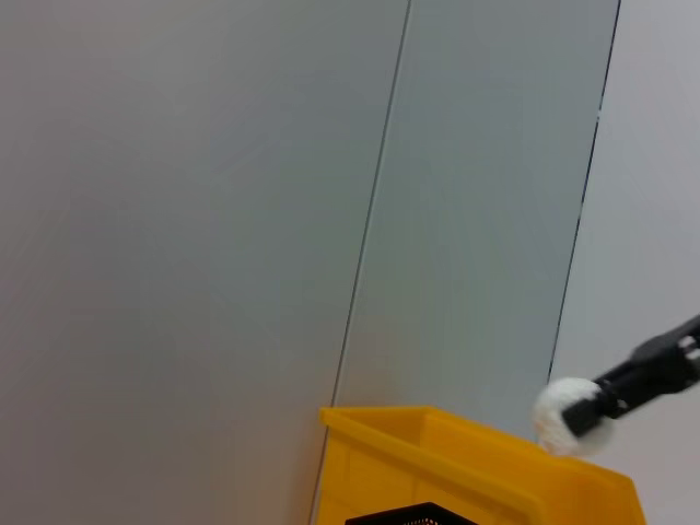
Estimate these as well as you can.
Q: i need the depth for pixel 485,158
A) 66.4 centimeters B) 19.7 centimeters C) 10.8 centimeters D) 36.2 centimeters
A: A)
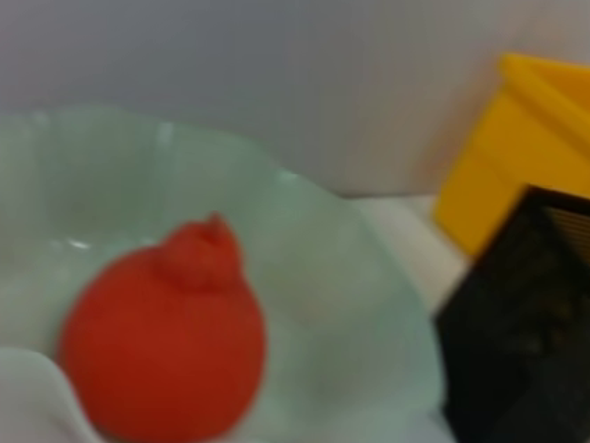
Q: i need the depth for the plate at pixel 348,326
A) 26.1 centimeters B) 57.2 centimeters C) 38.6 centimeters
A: C)
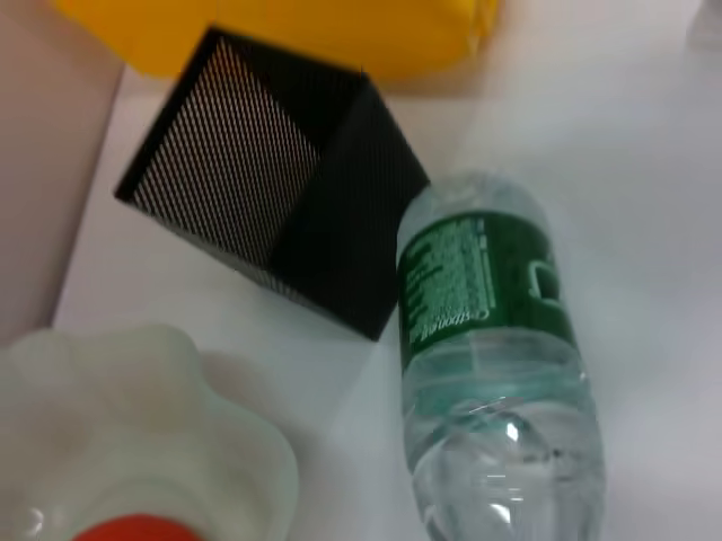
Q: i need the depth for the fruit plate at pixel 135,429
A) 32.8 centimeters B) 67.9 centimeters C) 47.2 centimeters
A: A)
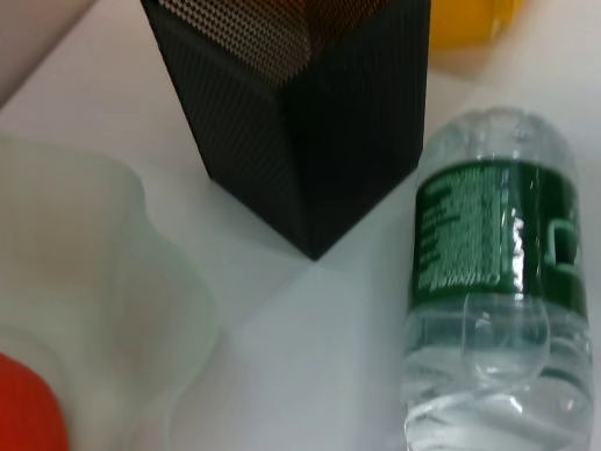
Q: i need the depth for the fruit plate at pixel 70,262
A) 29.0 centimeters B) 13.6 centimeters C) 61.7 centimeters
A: A)
